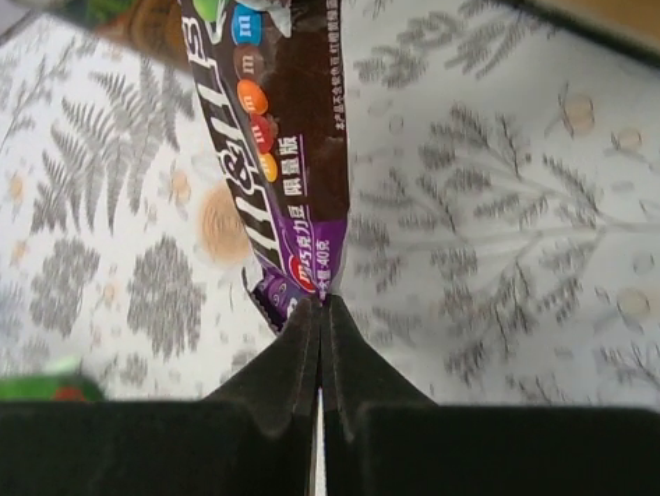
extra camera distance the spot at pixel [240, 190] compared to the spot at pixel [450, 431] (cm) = 10.8
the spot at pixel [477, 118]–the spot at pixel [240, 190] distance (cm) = 11.0
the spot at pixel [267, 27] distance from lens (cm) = 10.3
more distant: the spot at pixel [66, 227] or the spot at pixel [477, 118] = spot at pixel [66, 227]
